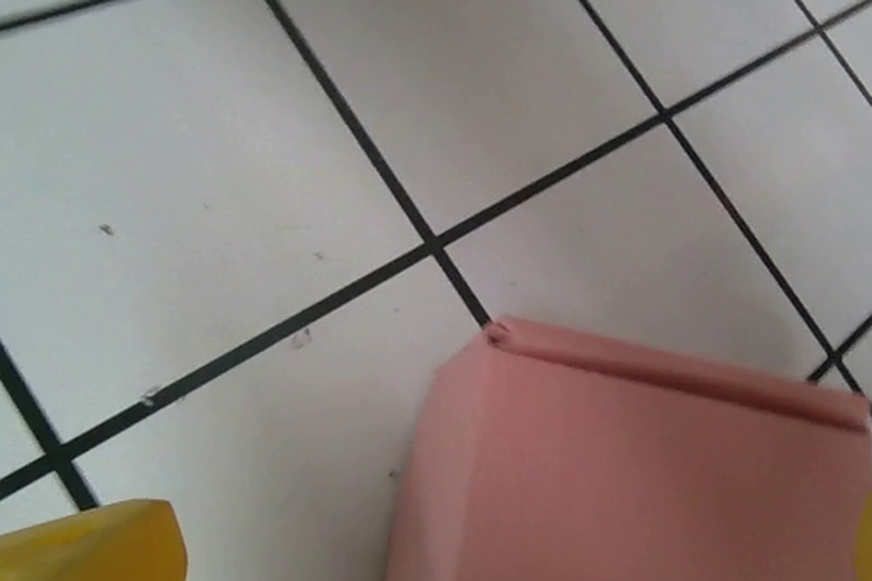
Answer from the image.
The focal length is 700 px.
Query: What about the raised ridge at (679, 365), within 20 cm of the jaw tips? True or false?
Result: true
